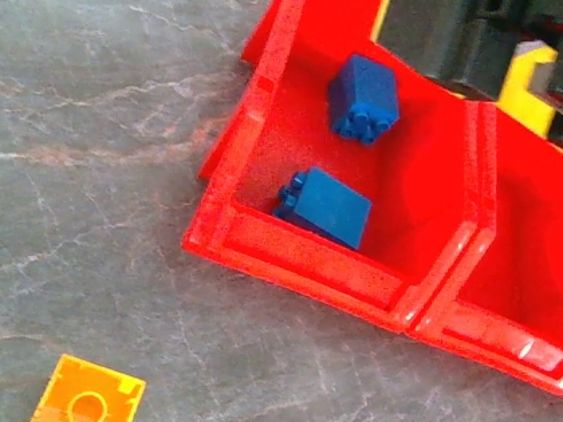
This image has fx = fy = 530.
Compared with the blue brick at pixel (363, 91), the yellow lego at pixel (93, 397) is, in distance from the camera, closer.
Along the image's vertical axis, the yellow lego at pixel (93, 397) is displaced from the blue brick at pixel (363, 91) in this direction: down.
Carrying the yellow lego at pixel (93, 397) to the blue brick at pixel (363, 91) means a horizontal move to the right in the frame.
